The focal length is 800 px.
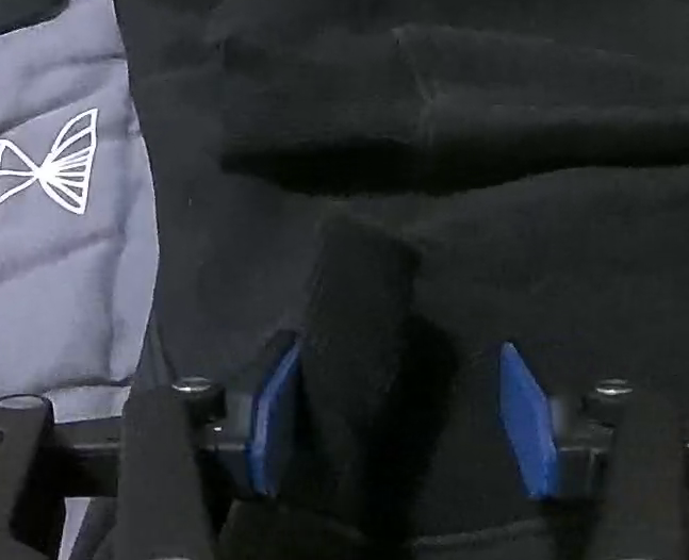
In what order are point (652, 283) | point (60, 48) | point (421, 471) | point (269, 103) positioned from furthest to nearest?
point (60, 48), point (269, 103), point (652, 283), point (421, 471)

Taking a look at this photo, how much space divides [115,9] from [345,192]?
0.146 meters

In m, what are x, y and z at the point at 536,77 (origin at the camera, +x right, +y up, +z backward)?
(0.055, 0.058, -0.221)

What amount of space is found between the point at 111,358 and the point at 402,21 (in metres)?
0.147

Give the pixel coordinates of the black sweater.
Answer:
(651, 51)

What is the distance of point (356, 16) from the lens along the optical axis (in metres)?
0.261

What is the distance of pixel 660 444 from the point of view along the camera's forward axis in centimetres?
8.5

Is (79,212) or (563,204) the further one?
(79,212)

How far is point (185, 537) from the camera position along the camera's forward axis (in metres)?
0.072

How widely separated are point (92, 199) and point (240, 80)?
69mm

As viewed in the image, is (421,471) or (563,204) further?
(563,204)

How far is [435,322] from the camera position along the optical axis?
19.0 cm

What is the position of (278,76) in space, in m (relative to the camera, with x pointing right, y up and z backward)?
(-0.020, 0.061, -0.234)

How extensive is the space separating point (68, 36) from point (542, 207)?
0.732ft

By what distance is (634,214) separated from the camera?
0.205m

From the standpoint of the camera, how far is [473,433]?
17.2 centimetres

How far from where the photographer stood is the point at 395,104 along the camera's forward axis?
0.223m

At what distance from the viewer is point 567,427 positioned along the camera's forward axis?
0.321ft
